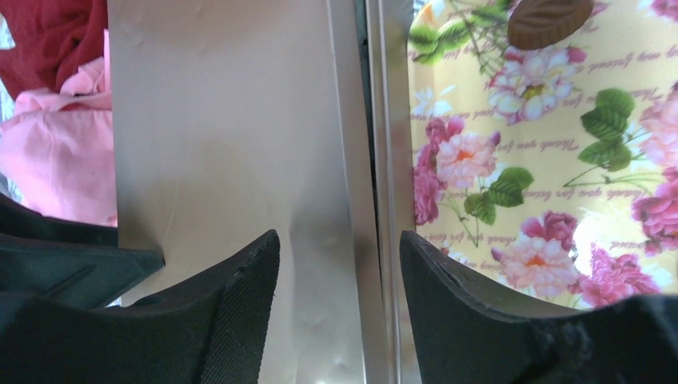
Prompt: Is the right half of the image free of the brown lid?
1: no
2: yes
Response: 1

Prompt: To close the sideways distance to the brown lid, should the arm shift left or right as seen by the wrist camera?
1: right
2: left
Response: 1

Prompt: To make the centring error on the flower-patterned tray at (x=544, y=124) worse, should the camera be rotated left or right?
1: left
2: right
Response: 1

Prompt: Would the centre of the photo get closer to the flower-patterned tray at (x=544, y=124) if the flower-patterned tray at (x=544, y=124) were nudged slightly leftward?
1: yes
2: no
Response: 1

